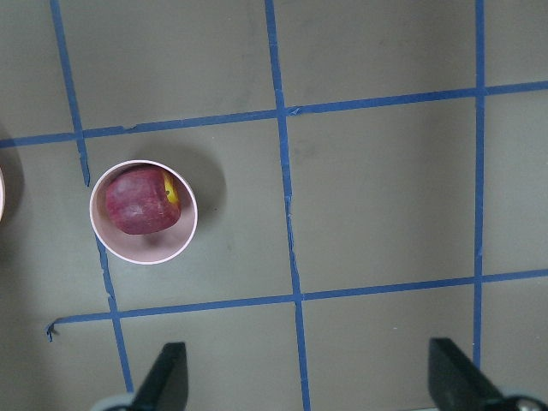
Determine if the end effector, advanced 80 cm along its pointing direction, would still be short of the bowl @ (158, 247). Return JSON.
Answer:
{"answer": false}
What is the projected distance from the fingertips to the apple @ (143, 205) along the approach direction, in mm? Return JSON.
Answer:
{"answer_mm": 276}
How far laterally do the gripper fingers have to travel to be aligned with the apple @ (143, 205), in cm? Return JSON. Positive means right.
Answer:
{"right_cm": -15.9}
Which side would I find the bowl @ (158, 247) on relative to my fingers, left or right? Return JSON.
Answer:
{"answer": "left"}
